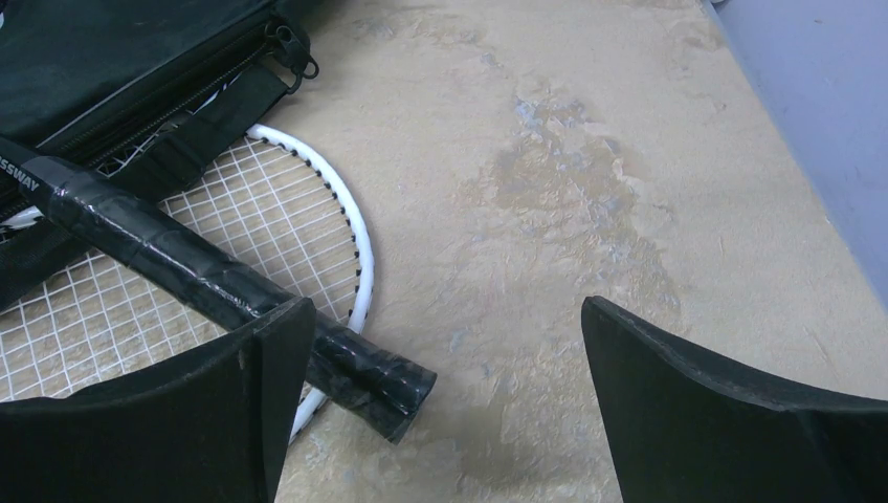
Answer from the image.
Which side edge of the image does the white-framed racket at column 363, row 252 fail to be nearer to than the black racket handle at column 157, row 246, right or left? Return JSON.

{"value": "left"}

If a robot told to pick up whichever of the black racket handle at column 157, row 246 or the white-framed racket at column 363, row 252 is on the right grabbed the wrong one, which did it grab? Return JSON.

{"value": "the black racket handle"}

